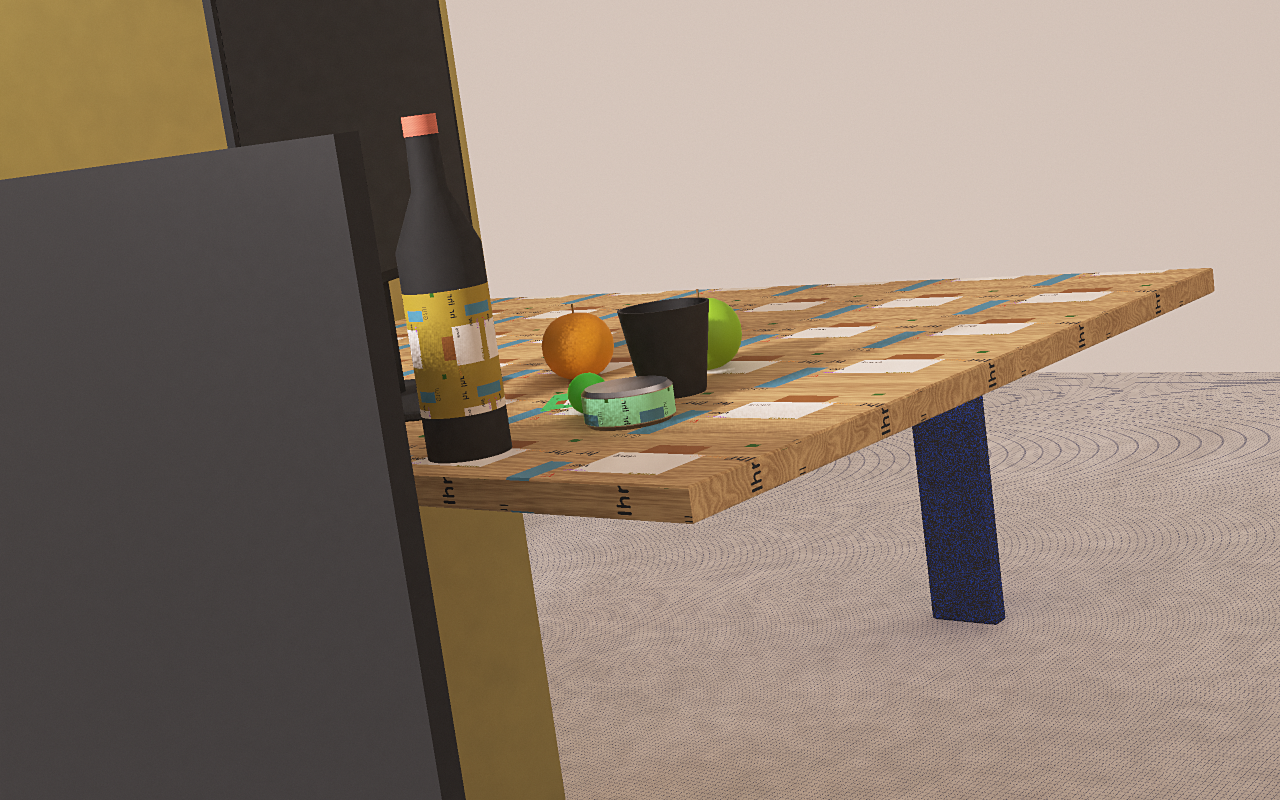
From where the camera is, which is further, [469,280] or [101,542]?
[469,280]

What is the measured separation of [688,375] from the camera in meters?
1.702

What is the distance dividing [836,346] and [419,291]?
55.1cm

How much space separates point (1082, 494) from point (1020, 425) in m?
0.951

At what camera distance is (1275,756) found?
9.359 ft

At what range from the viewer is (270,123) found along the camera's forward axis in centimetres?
164.8

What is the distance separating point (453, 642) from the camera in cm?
282.5

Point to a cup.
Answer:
(669,341)

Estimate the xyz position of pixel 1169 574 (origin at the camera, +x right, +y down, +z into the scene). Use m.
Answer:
(1.165, 0.384, 3.865)

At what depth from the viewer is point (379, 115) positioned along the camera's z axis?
1.894 metres

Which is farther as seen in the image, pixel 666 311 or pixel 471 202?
pixel 471 202

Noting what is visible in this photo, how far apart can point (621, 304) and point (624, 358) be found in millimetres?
533

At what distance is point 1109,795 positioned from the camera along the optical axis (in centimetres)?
279.2

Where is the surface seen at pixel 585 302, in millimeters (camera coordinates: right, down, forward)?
(-81, -146, 2624)

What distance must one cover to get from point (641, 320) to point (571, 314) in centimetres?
21.9

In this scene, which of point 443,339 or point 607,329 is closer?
point 443,339

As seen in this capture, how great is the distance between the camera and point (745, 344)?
6.537ft

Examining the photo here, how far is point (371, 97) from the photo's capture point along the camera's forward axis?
6.160 ft

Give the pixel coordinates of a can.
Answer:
(628, 403)
